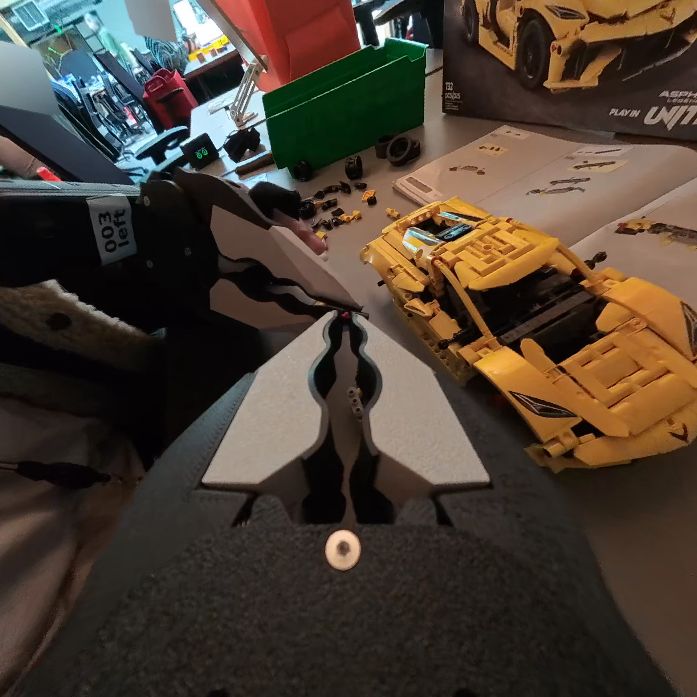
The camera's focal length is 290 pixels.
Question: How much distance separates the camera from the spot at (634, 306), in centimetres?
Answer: 17.5

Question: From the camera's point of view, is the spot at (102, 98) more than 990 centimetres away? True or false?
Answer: false

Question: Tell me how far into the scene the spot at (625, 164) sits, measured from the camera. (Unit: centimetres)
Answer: 29.1

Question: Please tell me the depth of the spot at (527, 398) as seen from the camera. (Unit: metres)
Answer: 0.159

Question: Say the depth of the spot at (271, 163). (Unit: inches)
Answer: 25.6

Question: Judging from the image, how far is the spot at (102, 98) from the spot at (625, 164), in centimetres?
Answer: 605.9

